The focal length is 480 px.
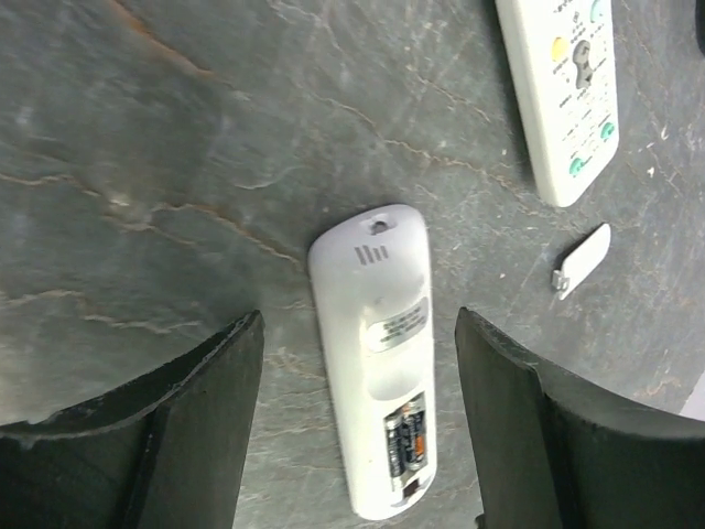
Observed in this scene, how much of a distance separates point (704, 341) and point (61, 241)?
70.6cm

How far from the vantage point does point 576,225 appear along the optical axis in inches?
10.41

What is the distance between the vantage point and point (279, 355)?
0.535 feet

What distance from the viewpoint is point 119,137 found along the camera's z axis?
0.111m

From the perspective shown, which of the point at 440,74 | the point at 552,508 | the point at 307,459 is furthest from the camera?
the point at 307,459

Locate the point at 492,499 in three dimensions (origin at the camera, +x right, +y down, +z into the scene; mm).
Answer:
(33, 55, 110)

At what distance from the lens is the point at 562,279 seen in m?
0.259

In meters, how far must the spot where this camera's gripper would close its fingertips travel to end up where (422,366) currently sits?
0.044

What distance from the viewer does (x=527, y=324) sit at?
26.8 centimetres

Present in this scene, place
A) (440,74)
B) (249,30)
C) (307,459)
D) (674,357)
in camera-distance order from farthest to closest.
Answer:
(674,357)
(307,459)
(440,74)
(249,30)

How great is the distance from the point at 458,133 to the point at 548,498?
0.136 meters

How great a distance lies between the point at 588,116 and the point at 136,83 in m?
0.170

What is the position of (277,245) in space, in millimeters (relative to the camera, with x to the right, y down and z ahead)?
(-23, -6, 148)

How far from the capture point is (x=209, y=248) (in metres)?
0.134

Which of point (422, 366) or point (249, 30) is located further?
point (422, 366)

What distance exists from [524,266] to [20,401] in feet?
0.706

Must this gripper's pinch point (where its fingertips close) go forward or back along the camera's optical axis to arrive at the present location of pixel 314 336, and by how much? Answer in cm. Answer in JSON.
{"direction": "forward", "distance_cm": 2.1}

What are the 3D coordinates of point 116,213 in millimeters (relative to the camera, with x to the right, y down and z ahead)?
(-57, -12, 116)

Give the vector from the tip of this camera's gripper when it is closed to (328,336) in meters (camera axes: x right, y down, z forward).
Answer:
(-0.010, 0.005, 0.013)

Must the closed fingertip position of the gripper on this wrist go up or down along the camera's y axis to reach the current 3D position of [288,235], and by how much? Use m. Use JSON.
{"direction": "up", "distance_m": 0.029}

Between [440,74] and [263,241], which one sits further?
[440,74]

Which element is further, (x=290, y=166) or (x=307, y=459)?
(x=307, y=459)

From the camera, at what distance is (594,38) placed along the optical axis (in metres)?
0.176

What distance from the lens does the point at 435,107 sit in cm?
16.8

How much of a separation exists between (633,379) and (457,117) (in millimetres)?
387

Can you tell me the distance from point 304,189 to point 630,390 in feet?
1.437

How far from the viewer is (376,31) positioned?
0.470 feet
